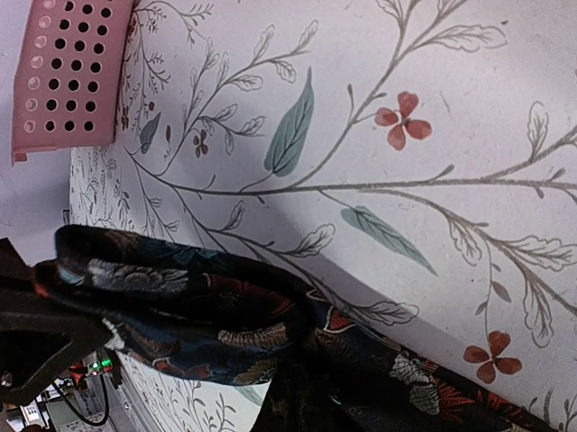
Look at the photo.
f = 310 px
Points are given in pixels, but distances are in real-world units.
1. How long would a straight line from the spot at pixel x=387, y=86 to the spot at pixel x=152, y=311 be?
8.7 cm
2. Where along the depth axis is the spot at pixel x=387, y=86, counting from the camera?
7.1 cm
3. The spot at pixel x=237, y=105 — depth?
10.9 cm
4. The spot at pixel x=552, y=172 and the spot at pixel x=396, y=64: which of them is farther from the lens?
The spot at pixel x=396, y=64
5. For the log: distance between the spot at pixel x=289, y=247 and the spot at pixel x=396, y=64?
6.3 cm
6. How much is the distance from the spot at pixel x=88, y=182 to the spot at pixel x=552, y=172?
35.9 cm
7. How far is the spot at pixel x=289, y=247 from me, looking through this camera?
9.7 cm
